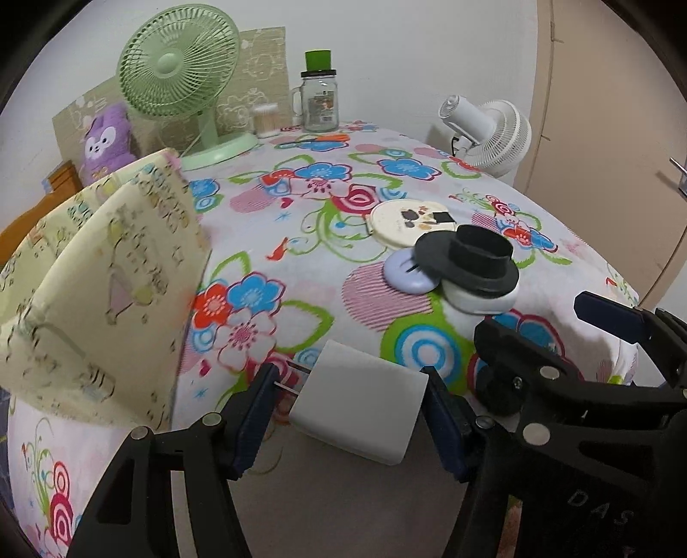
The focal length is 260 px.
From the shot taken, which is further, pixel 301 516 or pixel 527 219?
pixel 527 219

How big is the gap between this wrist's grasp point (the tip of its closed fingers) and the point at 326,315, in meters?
0.037

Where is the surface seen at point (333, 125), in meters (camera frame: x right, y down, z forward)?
(-0.026, -0.356, 0.455)

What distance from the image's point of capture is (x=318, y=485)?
9.3 cm

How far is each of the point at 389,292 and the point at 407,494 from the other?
118 mm

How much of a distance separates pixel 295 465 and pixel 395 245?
0.159 metres

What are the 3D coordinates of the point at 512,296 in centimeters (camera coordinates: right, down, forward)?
(10.3, -0.2, 14.1)

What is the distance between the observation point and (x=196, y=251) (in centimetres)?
16.8

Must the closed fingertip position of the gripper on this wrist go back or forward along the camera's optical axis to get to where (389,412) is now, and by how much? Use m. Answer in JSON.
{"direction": "back", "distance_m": 0.041}

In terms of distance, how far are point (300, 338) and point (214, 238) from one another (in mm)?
139

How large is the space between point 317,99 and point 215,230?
1.257 feet

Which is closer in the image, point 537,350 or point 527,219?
point 537,350

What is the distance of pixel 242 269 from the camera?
184 mm

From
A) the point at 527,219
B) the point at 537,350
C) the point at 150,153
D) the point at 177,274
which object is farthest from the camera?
the point at 150,153

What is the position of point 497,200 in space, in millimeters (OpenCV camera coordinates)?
(179, -118, 258)

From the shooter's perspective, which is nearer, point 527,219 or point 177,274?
point 177,274

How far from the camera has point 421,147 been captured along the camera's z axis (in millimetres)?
382

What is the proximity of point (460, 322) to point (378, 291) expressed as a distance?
0.181ft

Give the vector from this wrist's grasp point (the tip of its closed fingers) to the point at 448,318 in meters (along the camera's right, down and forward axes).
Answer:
(0.062, -0.023, 0.020)

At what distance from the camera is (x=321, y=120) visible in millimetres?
441

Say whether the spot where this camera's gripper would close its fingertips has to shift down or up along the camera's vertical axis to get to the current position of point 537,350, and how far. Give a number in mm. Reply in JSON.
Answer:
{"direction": "up", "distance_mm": 17}

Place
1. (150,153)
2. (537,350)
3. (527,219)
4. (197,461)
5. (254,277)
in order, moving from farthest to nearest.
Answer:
(150,153) → (527,219) → (254,277) → (537,350) → (197,461)

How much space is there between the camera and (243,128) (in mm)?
494

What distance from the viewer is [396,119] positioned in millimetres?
640

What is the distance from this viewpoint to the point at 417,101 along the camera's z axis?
24.23 inches

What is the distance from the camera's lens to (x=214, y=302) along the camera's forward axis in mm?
164

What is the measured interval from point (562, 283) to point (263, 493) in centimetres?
25.3
